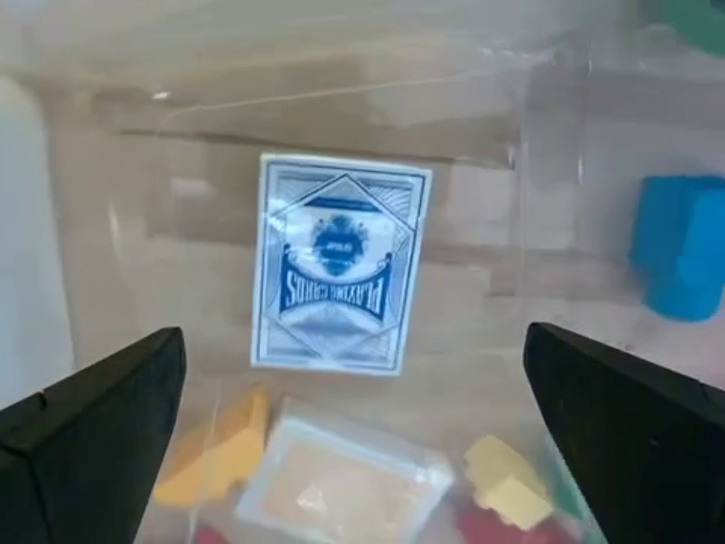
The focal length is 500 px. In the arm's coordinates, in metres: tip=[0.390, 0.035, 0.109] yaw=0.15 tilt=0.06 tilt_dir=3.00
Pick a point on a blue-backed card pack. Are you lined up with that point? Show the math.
Blue-backed card pack: pixel (342, 260)
Going straight down, the gripper lands at: (362, 237)
Offset right in the picture: about -0.008 m
Offset up in the picture: about -0.010 m
Picture right, in the arm's axes = (cos(yaw), sin(yaw)) = (cos(0.15), sin(0.15)) = (0.989, 0.149)
Picture up, in the arm's axes = (-sin(yaw), cos(yaw)) = (-0.149, 0.989)
Move = offset right * picture right + offset up * picture up = -0.008 * (0.989, 0.149) + (-0.010) * (-0.149, 0.989) = (-0.006, -0.011) m
New position = tip + move = (0.390, 0.035) + (-0.006, -0.011) = (0.384, 0.024) m
Length of the move = sqrt((-0.006)^2 + (-0.011)^2) = 0.013 m
Lined up (within 0.02 m)? 0.013 < 0.02, so yes
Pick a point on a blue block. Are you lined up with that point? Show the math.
Blue block: pixel (694, 242)
Going straight down, the gripper lands at: (362, 237)
Offset right in the picture: about 0.127 m
Offset up in the picture: about 0.000 m
Picture right, in the arm's axes = (cos(yaw), sin(yaw)) = (cos(0.15), sin(0.15)) = (0.989, 0.149)
Picture up, in the arm's axes = (-sin(yaw), cos(yaw)) = (-0.149, 0.989)
Move = offset right * picture right + offset up * picture up = 0.127 * (0.989, 0.149) + 0.000 * (-0.149, 0.989) = (0.126, 0.019) m
New position = tip + move = (0.390, 0.035) + (0.126, 0.019) = (0.516, 0.054) m
Length of the move = sqrt(0.126^2 + 0.019^2) = 0.127 m
Lined up (within 0.02 m)? 0.127 >= 0.02, so no
